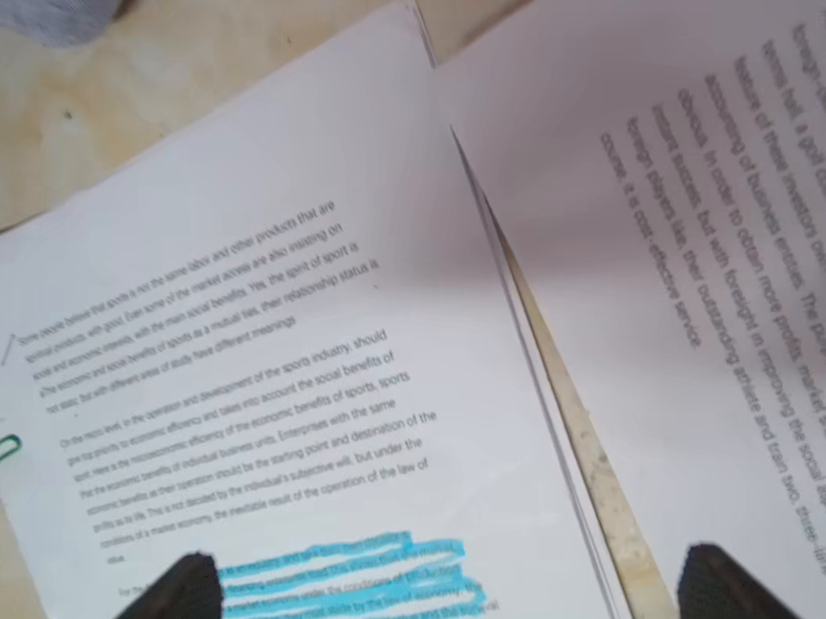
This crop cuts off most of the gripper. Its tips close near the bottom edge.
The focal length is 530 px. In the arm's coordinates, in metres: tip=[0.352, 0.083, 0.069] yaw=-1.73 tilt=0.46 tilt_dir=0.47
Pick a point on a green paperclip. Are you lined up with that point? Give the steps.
Green paperclip: pixel (9, 443)
Where the gripper would land: (505, 464)
Offset right in the picture ≈ -0.199 m
Offset up in the picture ≈ -0.016 m (measured in the arm's xy plane; from this camera angle, the point appears above the landing spot)
Picture right, in the arm's axes = (cos(yaw), sin(yaw)) = (cos(-1.73), sin(-1.73)) = (-0.159, -0.987)
Picture up, in the arm's axes = (-sin(yaw), cos(yaw)) = (0.987, -0.159)
Move = offset right * picture right + offset up * picture up = -0.199 * (-0.159, -0.987) + (-0.016) * (0.987, -0.159) = (0.016, 0.199) m
Target = tip + move = (0.352, 0.083) + (0.016, 0.199) = (0.368, 0.282) m
Length of the move = sqrt(0.016^2 + 0.199^2) = 0.200 m
Lined up (within 0.02 m)? 0.200 >= 0.02, so no
